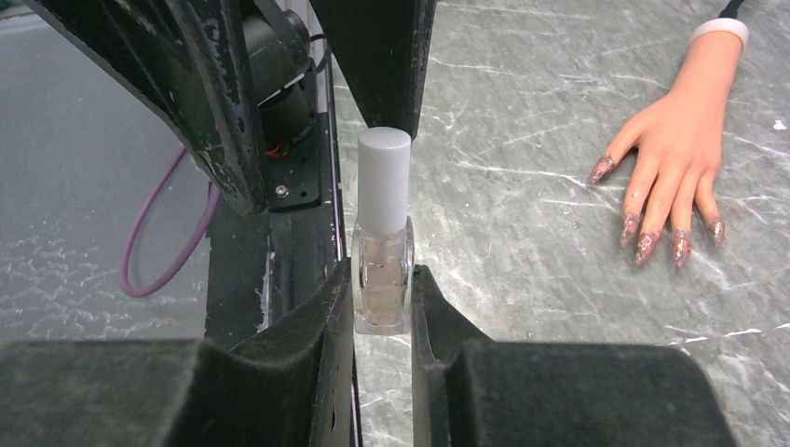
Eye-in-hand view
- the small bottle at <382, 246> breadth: 0.02 meters
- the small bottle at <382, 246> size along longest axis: 0.07 meters
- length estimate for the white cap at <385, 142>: 0.03 meters
